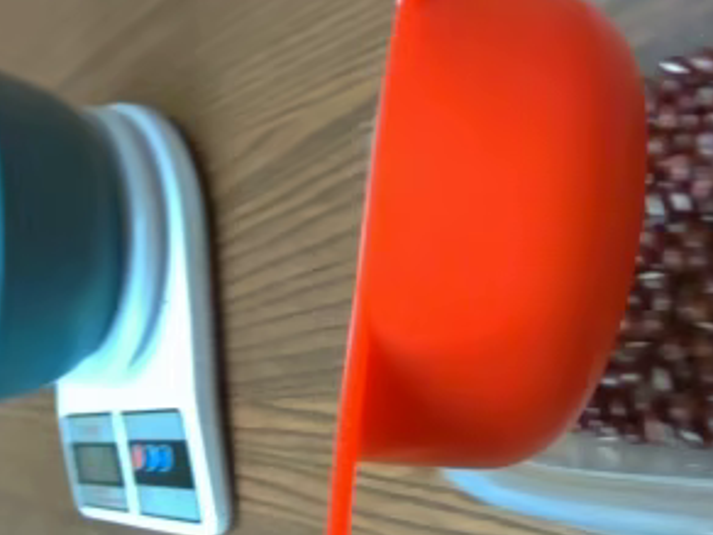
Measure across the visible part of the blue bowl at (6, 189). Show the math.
True size ~ 13.5 cm
Opposite edges: (10, 79), (10, 394)
Size in the image = 394 - 79 = 315 px
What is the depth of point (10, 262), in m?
0.31
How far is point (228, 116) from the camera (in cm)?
37.0
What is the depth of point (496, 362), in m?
0.10
